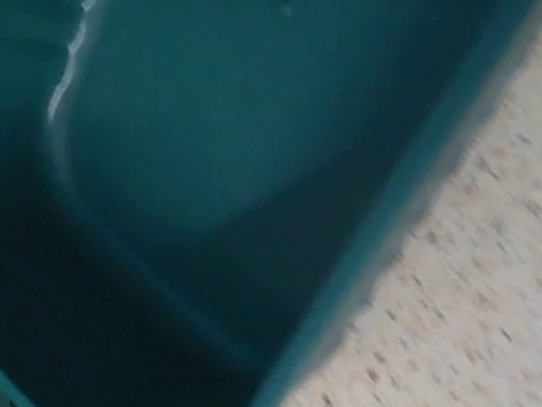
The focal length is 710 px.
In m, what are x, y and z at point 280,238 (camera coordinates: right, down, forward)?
(0.003, 0.011, 0.223)

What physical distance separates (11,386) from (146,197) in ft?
0.257

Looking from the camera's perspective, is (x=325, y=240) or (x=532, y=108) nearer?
(x=532, y=108)

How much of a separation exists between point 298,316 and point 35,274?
0.092 metres

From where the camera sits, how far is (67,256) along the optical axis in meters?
0.263

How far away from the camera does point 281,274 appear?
0.224 metres

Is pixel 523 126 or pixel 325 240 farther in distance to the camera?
pixel 325 240

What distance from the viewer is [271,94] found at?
0.717ft

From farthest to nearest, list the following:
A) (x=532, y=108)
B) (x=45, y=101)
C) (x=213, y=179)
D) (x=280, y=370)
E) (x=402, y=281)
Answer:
1. (x=45, y=101)
2. (x=213, y=179)
3. (x=402, y=281)
4. (x=532, y=108)
5. (x=280, y=370)

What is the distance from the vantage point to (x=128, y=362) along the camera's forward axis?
22.7 cm

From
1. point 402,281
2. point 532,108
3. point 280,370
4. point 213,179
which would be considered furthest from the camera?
point 213,179

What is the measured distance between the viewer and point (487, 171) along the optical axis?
0.186m

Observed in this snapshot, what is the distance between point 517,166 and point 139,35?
132 mm

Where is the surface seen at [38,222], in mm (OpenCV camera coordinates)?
(-82, 7, 263)

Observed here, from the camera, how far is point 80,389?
0.209m

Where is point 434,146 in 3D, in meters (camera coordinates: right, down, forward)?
(0.030, -0.010, 0.126)

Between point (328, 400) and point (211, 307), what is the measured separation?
5.1cm

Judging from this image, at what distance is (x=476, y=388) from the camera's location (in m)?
0.194

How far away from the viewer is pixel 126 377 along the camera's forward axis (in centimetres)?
22.1

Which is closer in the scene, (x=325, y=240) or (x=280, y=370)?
(x=280, y=370)

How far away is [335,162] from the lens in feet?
0.685

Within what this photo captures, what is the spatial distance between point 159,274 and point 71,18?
91mm

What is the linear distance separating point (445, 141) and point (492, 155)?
66 millimetres
